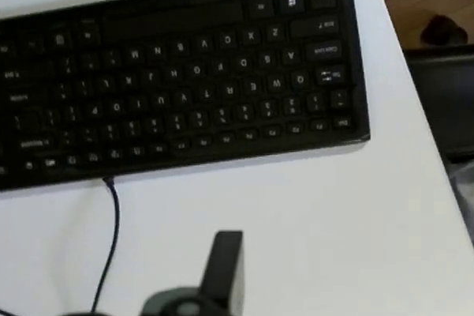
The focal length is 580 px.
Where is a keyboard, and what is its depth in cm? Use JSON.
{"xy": [199, 74], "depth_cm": 44.9}
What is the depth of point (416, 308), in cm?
50.3
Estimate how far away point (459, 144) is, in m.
0.537
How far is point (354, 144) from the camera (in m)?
0.469
